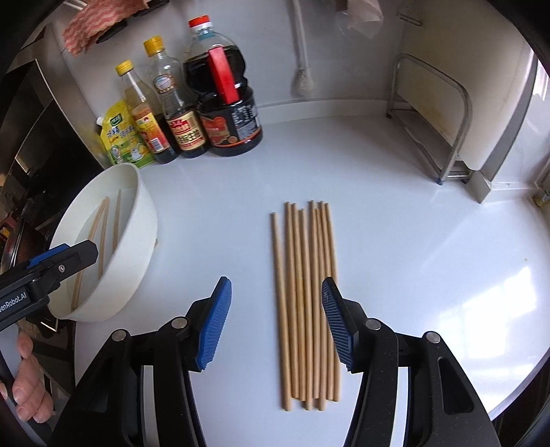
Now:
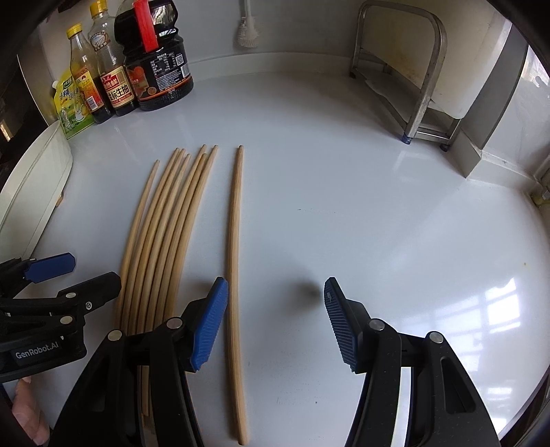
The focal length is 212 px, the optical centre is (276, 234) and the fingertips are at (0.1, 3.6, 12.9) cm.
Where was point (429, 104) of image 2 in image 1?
[456, 158]
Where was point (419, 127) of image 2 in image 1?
[448, 171]
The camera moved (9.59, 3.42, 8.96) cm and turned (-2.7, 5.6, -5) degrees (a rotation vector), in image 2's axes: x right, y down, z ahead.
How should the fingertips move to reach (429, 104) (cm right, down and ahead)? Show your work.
Match in image 1: (456, 158)
Lens distortion: too large to triangulate
Depth: about 14.4 cm
Right of the camera: about 15.8 cm
Down from the camera: about -13.5 cm
From the fingertips = (right, down, depth) - fingertips = (15.8, -13.5, 14.4) - (0.1, 3.6, 12.9) = (15.7, -17.1, 1.5) cm
Between the fingers? no
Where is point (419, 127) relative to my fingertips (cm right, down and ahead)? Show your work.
Match in image 1: (448, 171)
Lens distortion: too large to triangulate
Depth: about 18.2 cm
Right of the camera: about 16.8 cm
Down from the camera: about -12.6 cm
From the fingertips = (right, down, depth) - fingertips = (16.8, -12.6, 18.2) - (0.1, 3.6, 12.9) = (16.7, -16.2, 5.3) cm
Between the fingers? no
